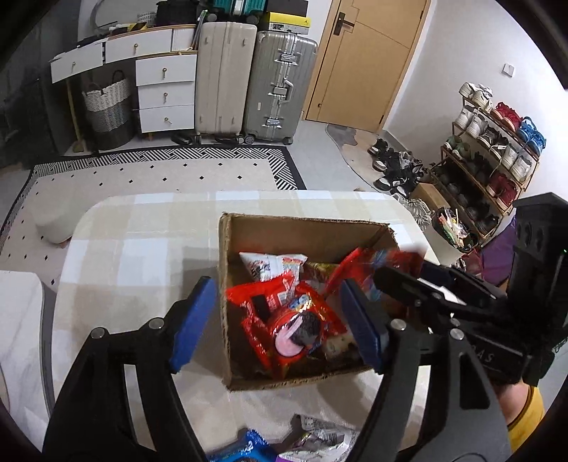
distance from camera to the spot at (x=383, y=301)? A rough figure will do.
Approximately 7 inches.
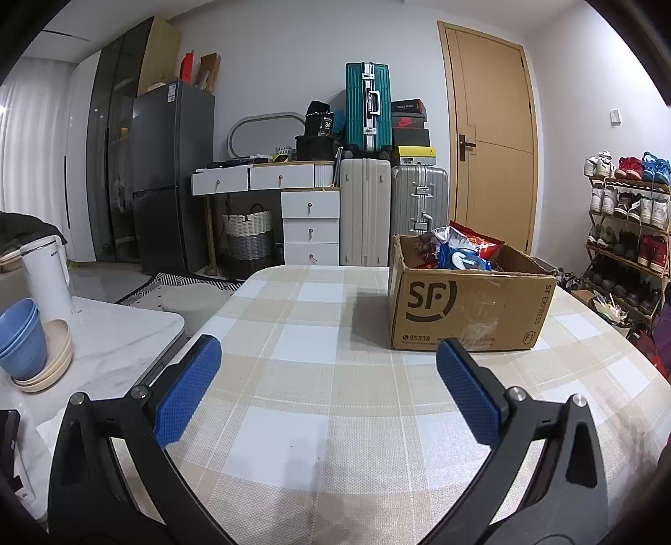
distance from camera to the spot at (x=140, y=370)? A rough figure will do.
Approximately 13 inches.
